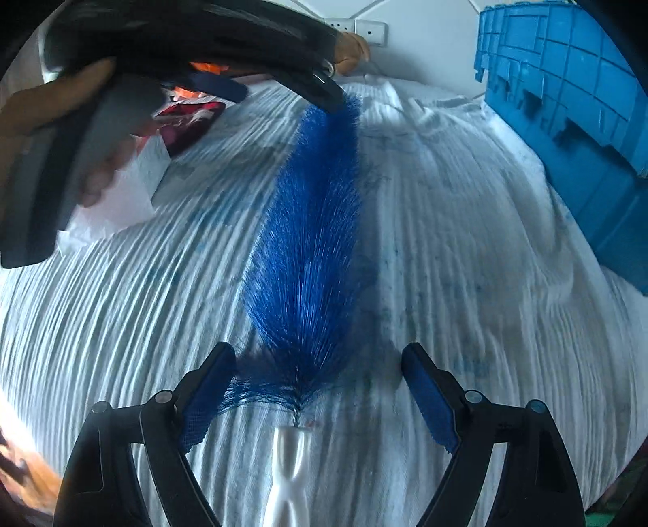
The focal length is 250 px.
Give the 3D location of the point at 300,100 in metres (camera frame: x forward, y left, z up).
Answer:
(0.328, 0.030, 0.284)

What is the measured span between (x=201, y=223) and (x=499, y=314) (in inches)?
8.39

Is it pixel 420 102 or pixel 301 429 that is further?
pixel 420 102

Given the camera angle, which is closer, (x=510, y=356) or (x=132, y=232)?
(x=510, y=356)

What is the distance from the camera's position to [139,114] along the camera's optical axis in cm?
7.4

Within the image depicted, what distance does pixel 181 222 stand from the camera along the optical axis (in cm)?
16.9

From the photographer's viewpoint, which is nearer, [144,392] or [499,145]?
[144,392]

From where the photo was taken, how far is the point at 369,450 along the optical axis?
90 millimetres

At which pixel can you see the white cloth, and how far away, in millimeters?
(466, 251), 152 millimeters

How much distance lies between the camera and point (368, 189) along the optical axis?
0.611 feet

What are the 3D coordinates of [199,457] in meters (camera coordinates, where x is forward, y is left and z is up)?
(0.085, 0.057, -0.085)

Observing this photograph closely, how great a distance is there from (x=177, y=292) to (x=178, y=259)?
0.089 ft

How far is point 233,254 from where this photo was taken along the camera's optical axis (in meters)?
0.151

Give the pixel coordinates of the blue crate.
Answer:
(567,101)

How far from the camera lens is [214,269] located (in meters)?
0.144

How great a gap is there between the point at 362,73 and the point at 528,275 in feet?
2.035

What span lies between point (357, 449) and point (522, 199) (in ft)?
0.914

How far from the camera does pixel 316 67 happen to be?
7.9 centimetres

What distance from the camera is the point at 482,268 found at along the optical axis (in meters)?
0.144
